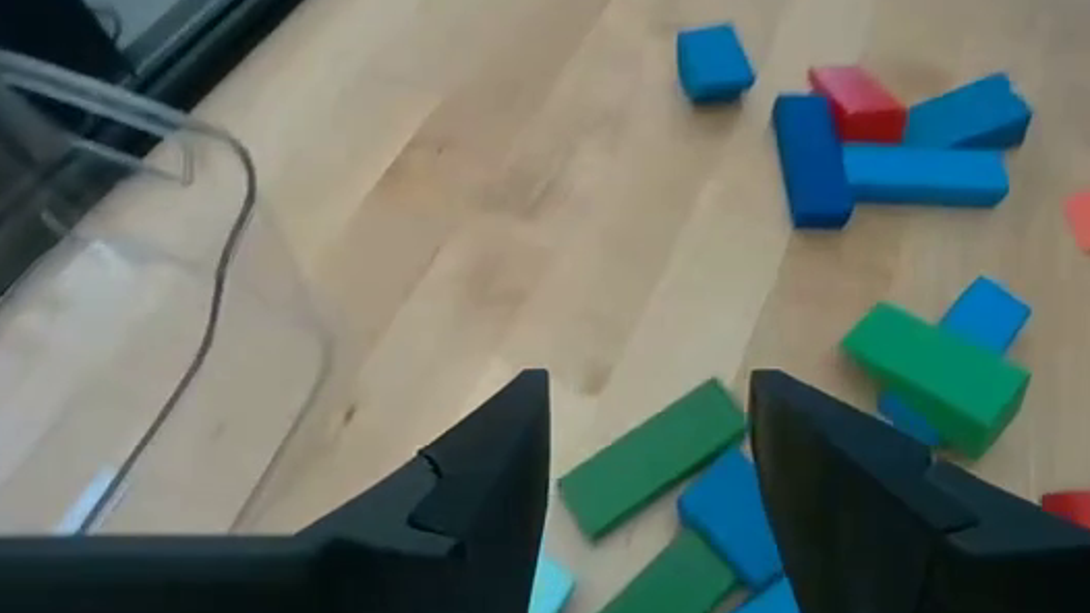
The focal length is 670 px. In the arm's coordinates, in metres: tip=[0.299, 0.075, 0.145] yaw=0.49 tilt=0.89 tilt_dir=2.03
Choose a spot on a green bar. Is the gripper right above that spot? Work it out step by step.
Green bar: pixel (647, 458)
Going straight down, the gripper lands at: (596, 568)
Offset right in the image ≈ 0.018 m
Offset up in the image ≈ 0.036 m
Image right, in the arm's axes = (cos(yaw), sin(yaw)) = (cos(0.49), sin(0.49)) = (0.882, 0.471)
Image up, in the arm's axes = (-sin(yaw), cos(yaw)) = (-0.471, 0.882)
Move = offset right × image right + offset up × image up = 0.018 × (0.882, 0.471) + 0.036 × (-0.471, 0.882) = (-0.001, 0.040) m
Target = tip + move = (0.299, 0.075) + (-0.001, 0.040) = (0.298, 0.115) m
Length of the move = √((-0.001)² + 0.040²) = 0.040 m
Lined up (within 0.02 m)? 0.040 ≥ 0.02, so no
